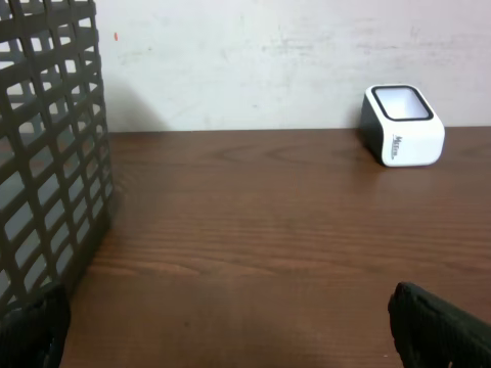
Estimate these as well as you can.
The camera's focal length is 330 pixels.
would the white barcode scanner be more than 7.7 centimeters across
yes
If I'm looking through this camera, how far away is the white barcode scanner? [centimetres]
~45.6 centimeters
